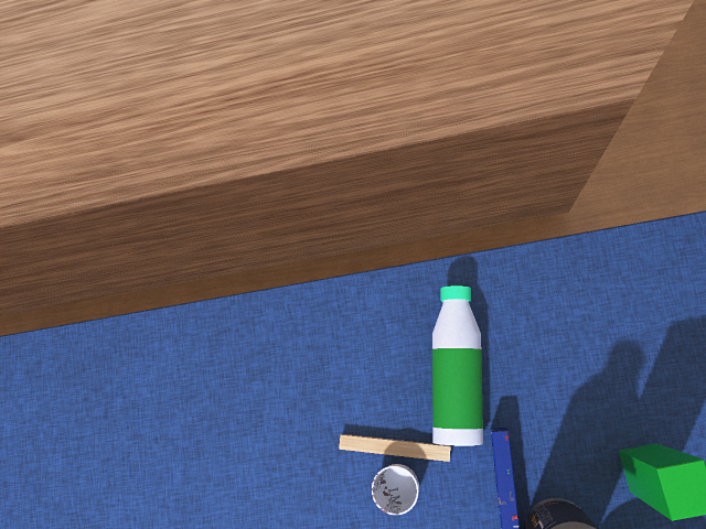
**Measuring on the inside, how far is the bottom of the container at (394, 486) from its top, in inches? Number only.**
1.4

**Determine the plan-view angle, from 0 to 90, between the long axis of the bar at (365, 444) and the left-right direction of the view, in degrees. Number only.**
5

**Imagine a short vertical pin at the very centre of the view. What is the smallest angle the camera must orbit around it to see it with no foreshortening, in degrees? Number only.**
76

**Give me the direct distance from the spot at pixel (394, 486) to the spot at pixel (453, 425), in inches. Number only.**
3.9

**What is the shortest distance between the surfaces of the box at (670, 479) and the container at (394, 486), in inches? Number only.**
7.6

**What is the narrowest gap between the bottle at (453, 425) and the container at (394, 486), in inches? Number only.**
1.4

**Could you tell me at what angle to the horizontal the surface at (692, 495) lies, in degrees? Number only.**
0

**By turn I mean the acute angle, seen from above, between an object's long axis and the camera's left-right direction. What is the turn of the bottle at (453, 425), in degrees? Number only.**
89

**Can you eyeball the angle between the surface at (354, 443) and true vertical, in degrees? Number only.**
89

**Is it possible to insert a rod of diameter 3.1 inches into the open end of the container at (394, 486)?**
No.

